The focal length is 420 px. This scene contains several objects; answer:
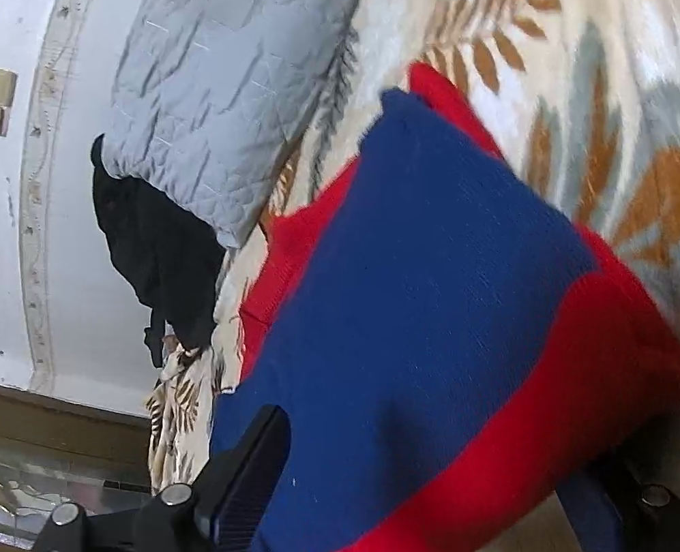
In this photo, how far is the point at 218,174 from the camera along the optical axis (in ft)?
1.581

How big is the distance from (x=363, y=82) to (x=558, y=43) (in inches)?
9.00

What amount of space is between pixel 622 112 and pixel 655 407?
9.4 centimetres

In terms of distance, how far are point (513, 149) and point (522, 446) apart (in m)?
0.124

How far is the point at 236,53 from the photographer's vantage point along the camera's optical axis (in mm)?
429

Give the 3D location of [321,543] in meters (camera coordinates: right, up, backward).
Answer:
(-0.015, -0.139, -0.188)

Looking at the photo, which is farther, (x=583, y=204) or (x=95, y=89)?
(x=95, y=89)

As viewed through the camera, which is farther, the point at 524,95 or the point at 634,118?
the point at 524,95

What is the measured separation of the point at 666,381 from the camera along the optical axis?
6.9cm

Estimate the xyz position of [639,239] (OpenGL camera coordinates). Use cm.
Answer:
(8.3, 1.1, -9.5)

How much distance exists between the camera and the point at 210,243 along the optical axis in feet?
2.338

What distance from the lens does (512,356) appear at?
0.373ft

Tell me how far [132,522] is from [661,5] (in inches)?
8.22

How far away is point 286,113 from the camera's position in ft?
1.458

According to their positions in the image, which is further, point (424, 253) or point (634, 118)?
point (424, 253)

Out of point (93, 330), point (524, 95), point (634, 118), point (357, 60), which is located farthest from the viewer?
point (93, 330)

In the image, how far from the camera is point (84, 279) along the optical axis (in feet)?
3.586

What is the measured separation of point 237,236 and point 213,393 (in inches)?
8.95

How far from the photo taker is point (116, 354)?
4.295 feet

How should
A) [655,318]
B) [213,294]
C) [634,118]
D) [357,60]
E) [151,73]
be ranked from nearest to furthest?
[655,318], [634,118], [357,60], [151,73], [213,294]

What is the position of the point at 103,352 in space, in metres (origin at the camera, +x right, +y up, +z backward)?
(-0.848, -0.253, -1.295)

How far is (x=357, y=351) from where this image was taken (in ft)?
0.652

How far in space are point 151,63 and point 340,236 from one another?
44.9cm
